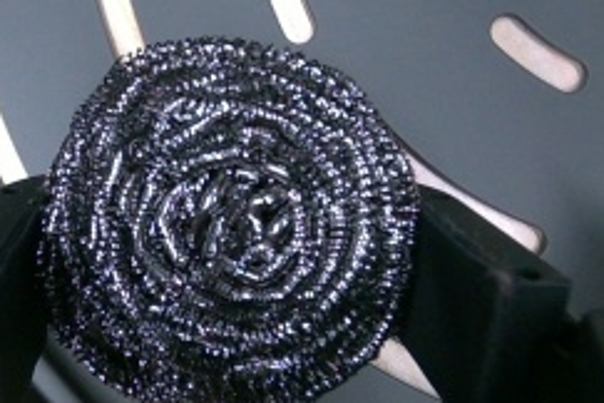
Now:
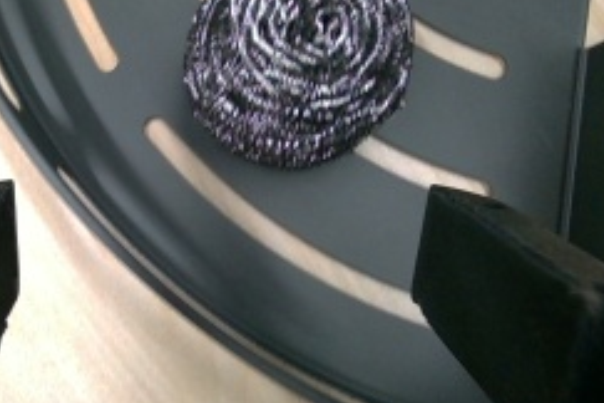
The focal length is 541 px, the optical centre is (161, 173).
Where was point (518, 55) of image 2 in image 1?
[560, 226]
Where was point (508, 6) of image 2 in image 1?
[555, 159]
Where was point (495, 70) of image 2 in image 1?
[531, 240]
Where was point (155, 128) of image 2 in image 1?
hidden
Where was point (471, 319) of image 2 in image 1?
on the gripper
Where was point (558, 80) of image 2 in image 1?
out of view
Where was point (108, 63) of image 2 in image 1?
hidden
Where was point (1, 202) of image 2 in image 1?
on the gripper
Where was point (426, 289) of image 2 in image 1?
on the gripper
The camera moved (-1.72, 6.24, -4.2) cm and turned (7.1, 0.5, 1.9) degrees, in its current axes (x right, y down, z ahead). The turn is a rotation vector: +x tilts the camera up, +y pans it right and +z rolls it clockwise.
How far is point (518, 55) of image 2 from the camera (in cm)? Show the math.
Same point in image 1: (560, 226)
Lens distortion: small
Corrected for the turn = (560, 226) rotated by (-7.1, -0.5, -1.9) degrees = (563, 281)
Parallax in y = 281 - 55 = 226 px
Pixels from centre = 281 - 173 = 108 px
Depth = (focal length * move down - pixels from centre * move ahead) / parallax = (541 * 6.24 - 108 * (-4.2)) / 226 = (3375.84 - (-453.6)) / 226 = 3829.44 / 226 = 16.9 cm
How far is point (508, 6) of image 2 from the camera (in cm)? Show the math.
Same point in image 1: (555, 159)
Lens distortion: small
Corrected for the turn = (555, 159) rotated by (-7.1, -0.5, -1.9) degrees = (549, 213)
Parallax in y = 213 - 6 = 207 px
Pixels from centre = 213 - 173 = 40 px
Depth = (focal length * move down - pixels from centre * move ahead) / parallax = (541 * 6.24 - 40 * (-4.2)) / 207 = (3375.84 - (-168)) / 207 = 3543.84 / 207 = 17.1 cm
